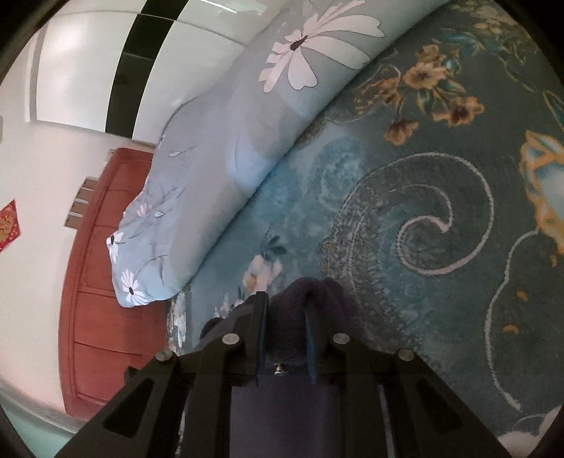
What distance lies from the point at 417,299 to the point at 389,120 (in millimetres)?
138

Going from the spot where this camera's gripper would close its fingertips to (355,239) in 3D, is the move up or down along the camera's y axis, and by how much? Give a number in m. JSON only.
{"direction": "up", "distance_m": 0.039}

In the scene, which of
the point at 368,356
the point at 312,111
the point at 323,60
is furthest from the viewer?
the point at 312,111

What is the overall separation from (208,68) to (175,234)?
1203 mm

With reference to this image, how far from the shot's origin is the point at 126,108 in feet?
3.625

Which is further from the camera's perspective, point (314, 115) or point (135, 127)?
point (135, 127)

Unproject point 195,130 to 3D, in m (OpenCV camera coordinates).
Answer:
(-0.384, -0.501, 0.826)

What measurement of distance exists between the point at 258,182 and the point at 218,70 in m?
1.329

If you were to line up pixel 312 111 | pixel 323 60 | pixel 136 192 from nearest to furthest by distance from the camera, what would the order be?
pixel 323 60 < pixel 312 111 < pixel 136 192

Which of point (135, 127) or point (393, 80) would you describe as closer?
point (393, 80)

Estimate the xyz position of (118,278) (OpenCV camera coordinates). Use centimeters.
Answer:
(-68.3, 15.1, 71.8)

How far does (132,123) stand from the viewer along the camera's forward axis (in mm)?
1240

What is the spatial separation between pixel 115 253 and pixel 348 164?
3.171 ft

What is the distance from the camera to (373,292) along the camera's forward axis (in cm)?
13.6

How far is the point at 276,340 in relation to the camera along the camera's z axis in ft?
0.357

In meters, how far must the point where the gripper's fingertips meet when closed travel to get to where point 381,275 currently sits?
0.068

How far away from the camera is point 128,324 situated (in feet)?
2.583

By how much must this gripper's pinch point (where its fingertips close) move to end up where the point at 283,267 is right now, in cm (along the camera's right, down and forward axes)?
(0.1, -0.9, 10.3)

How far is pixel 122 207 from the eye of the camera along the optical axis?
1.017m

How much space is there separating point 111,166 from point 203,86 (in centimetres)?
83.2

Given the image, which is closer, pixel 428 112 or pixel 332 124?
pixel 428 112

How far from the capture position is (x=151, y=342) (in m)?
0.818

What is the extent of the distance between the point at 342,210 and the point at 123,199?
1348mm

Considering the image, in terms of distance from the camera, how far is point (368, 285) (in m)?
0.141

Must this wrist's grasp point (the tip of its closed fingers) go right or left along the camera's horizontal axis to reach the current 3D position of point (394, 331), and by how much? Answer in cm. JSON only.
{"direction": "right", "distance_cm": 7.0}

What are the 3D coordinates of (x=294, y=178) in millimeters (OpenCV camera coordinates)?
(16, -74, 242)

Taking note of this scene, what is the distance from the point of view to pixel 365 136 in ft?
0.531
